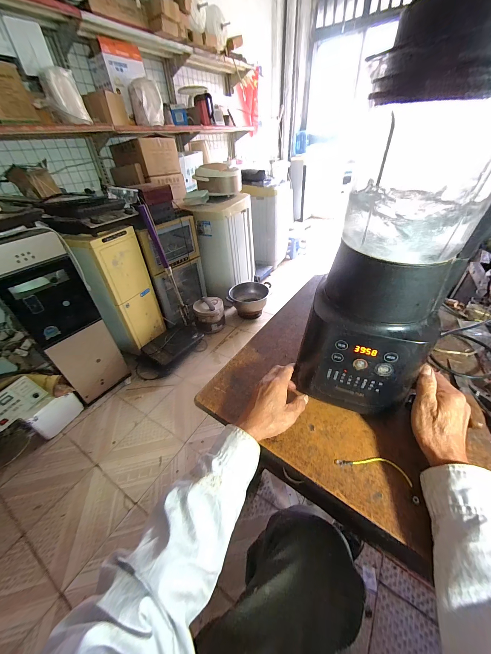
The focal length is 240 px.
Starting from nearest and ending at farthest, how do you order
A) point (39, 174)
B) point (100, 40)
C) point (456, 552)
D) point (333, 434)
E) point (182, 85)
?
point (456, 552), point (333, 434), point (39, 174), point (100, 40), point (182, 85)

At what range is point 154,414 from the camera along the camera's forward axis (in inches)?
52.19

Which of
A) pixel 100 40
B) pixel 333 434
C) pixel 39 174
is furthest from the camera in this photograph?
pixel 100 40

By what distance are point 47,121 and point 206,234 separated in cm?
96.1

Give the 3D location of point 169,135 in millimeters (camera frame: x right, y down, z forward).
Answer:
(-583, -1469, 1830)

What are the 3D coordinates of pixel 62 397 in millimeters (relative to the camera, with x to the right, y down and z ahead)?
(-881, 341, 1147)

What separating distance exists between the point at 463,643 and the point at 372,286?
0.370 m

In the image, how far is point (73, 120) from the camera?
1.220 metres

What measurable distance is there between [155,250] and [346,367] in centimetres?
139.5

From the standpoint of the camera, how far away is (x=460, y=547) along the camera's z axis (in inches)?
10.07

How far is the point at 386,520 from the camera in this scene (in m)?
0.312

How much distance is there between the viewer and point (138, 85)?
1.484 meters

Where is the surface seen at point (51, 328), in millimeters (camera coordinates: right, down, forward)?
(-855, 5, 1051)

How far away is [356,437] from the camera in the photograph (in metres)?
0.397

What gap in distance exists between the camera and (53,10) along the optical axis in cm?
116.8

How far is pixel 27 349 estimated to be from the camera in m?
1.150

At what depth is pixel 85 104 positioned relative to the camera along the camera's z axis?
1.299 m

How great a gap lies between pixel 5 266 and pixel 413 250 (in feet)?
3.800

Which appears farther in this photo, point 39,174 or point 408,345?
point 39,174

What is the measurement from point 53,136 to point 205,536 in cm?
200.0

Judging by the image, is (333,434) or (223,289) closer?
(333,434)

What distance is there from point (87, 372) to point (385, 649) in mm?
1522

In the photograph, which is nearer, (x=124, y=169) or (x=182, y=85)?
(x=124, y=169)
